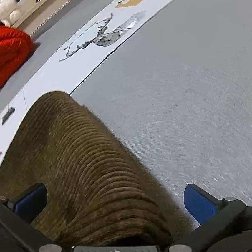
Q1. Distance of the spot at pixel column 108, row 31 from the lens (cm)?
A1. 46.5 cm.

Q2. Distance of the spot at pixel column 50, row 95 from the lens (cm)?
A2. 27.5 cm.

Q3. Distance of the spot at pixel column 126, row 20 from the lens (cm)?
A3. 43.9 cm.

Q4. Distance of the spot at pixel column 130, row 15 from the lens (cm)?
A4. 44.8 cm.

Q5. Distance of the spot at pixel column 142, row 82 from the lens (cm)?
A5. 26.7 cm.

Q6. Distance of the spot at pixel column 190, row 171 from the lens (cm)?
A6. 16.1 cm.

